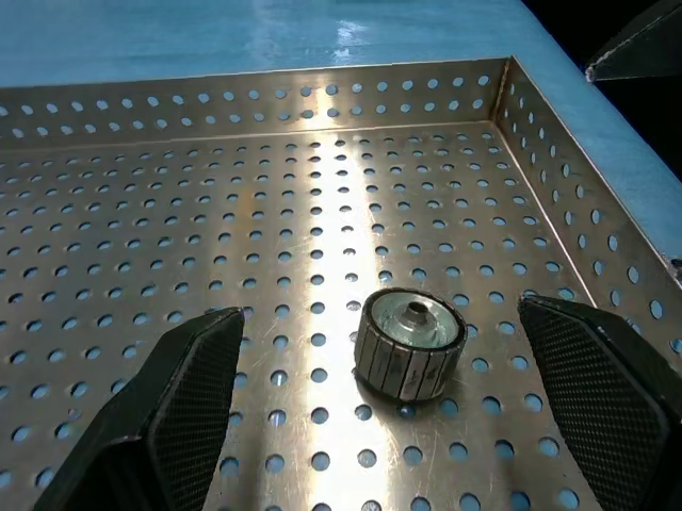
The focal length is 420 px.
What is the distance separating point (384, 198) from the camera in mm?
219

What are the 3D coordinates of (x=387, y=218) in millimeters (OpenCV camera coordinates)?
(23, -21, 209)

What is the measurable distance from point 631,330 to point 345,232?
141 millimetres

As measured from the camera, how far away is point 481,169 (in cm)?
23.1

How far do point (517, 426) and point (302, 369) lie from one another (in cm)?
7.7

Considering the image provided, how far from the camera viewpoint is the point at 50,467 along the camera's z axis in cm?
13.6

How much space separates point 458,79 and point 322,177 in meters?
0.10

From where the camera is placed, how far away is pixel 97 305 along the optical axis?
17.7cm

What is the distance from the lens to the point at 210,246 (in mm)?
198

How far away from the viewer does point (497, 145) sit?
24.6 cm

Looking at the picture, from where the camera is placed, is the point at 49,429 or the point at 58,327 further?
the point at 58,327

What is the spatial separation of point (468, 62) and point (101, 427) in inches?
9.63

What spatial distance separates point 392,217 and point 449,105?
0.308 ft

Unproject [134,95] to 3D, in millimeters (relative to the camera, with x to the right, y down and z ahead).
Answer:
(-116, -94, 234)

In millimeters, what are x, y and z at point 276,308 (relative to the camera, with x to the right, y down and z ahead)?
(-27, 20, 177)

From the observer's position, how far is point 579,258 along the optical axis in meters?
0.18

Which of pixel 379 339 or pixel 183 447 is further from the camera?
pixel 379 339

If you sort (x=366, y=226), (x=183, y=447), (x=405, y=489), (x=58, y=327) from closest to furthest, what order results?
(x=183, y=447) → (x=405, y=489) → (x=58, y=327) → (x=366, y=226)

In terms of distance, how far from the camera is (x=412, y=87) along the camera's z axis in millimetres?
244

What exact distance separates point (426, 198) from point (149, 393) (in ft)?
0.58

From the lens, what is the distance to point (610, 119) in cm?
26.8

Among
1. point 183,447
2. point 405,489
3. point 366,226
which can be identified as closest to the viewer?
point 183,447

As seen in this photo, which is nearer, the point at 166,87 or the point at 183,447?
the point at 183,447
